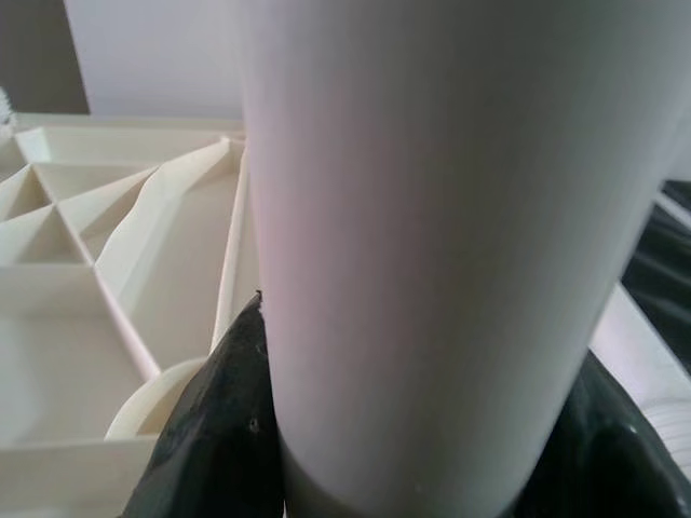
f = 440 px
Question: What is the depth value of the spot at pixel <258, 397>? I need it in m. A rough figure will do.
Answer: That's 0.06m.

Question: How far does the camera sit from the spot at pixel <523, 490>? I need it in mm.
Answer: Depth: 62mm.

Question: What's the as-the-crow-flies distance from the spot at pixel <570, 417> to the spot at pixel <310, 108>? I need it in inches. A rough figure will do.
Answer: roughly 2in

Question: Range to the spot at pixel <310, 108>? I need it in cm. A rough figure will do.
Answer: The camera is 5cm from the spot at pixel <310, 108>.

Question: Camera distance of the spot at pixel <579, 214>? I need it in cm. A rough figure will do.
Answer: Its depth is about 5cm.

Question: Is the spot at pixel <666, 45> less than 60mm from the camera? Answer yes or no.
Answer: Yes.

